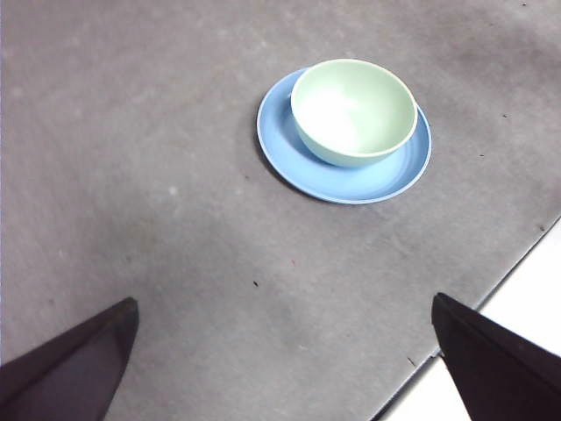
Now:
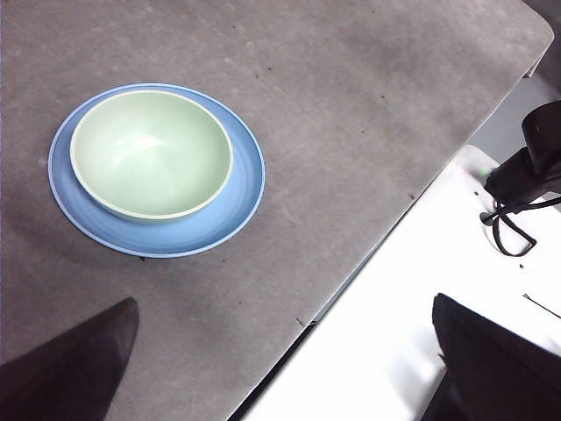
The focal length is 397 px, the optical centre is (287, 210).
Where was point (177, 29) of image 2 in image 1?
[289, 61]
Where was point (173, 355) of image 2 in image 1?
[283, 384]
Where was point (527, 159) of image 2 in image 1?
out of view
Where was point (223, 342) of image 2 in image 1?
[332, 375]
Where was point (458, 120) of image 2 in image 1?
out of view
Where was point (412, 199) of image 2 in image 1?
[541, 231]
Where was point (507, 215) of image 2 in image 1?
out of view
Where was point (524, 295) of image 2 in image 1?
out of view
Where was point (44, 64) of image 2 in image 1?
[174, 102]
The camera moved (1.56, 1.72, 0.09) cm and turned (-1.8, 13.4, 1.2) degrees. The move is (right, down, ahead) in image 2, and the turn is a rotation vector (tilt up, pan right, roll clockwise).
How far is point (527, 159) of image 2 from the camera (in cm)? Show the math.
In image 1: out of view, so can't triangulate
Depth ≈ 47.1 cm
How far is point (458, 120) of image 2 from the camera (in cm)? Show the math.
In image 1: out of view, so can't triangulate
Depth ≈ 58.6 cm
